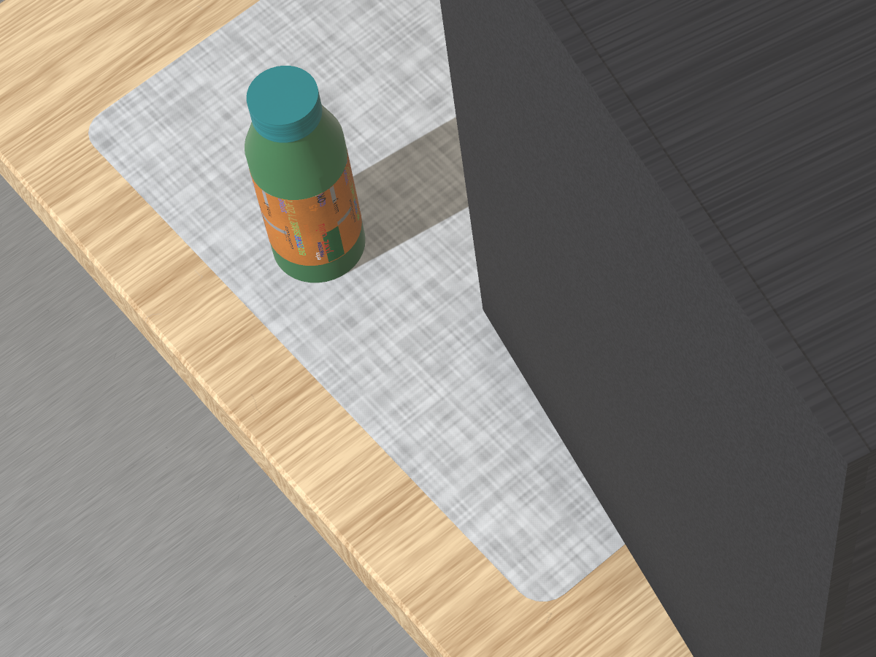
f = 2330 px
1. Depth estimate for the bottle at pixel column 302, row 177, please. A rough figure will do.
approximately 98 cm
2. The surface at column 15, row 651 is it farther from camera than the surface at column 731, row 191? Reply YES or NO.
YES
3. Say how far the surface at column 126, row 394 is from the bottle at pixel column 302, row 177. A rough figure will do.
approximately 114 cm
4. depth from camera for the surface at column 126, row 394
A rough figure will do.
approximately 209 cm
